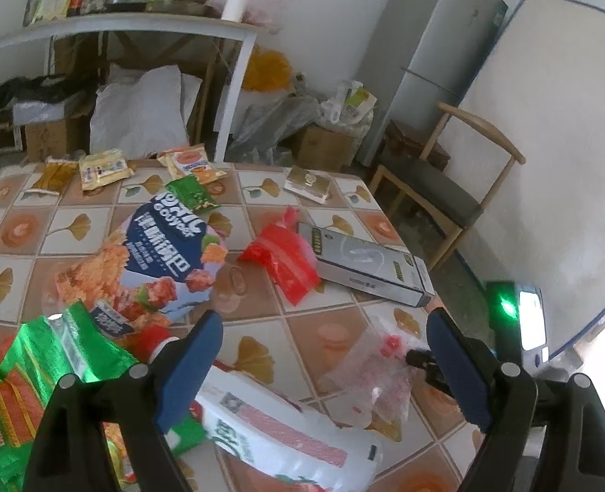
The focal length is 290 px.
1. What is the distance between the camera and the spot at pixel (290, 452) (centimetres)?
14.6 cm.
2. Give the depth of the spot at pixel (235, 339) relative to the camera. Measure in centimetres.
26.2 cm.
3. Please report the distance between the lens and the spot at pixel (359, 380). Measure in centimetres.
26.5 cm.
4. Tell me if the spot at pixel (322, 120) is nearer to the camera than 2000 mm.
Yes.
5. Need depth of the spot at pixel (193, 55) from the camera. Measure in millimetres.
1328 mm.
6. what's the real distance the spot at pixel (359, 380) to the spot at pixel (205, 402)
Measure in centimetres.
16.4 cm.
